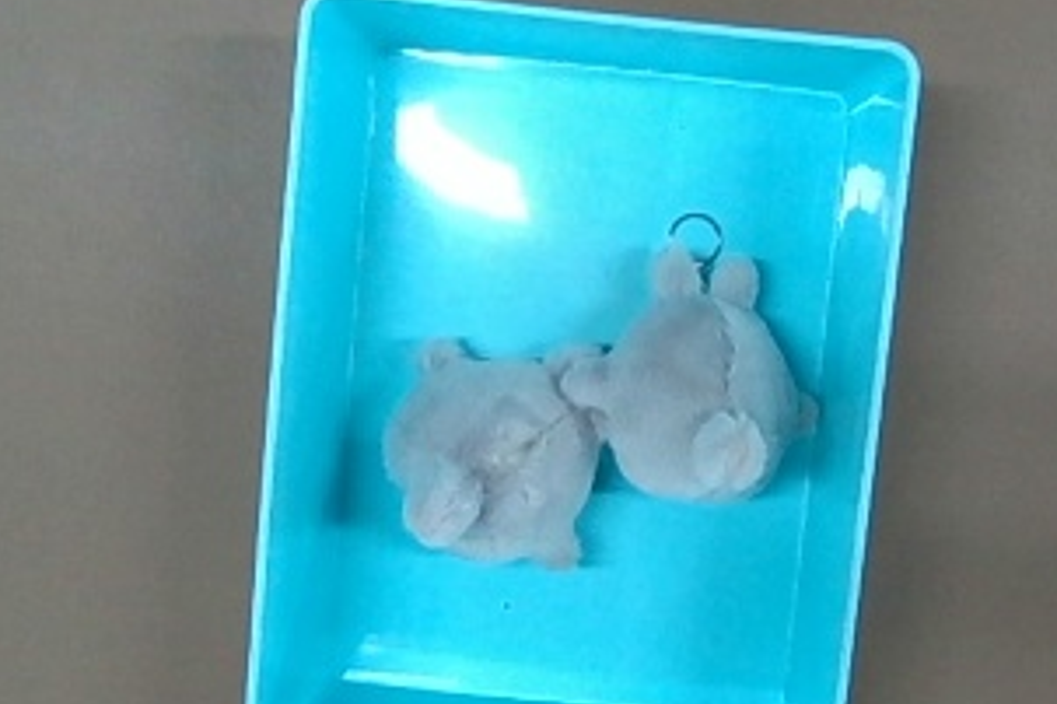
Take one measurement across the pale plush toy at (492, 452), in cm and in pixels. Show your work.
Actual size ≈ 9.1 cm
Opposite edges: (385, 447), (595, 458)
Apparent size = sqrt((595 - 385)^2 + (458 - 447)^2) = 210 px
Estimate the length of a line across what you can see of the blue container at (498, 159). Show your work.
Actual size ≈ 24.6 cm
Opposite edges: (276, 381), (878, 443)
Apparent size = sqrt((878 - 276)^2 + (443 - 381)^2) = 605 px
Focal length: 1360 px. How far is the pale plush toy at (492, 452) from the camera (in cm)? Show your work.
Distance = focal length * actual size / apparent size = 1360 * 9.1 / 210 = 58.9 cm
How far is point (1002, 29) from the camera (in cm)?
63.1
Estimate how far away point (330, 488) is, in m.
0.62
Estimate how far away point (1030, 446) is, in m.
0.65
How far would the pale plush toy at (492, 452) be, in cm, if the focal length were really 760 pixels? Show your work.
Distance = focal length * actual size / apparent size = 760 * 9.1 / 210 = 32.9 cm
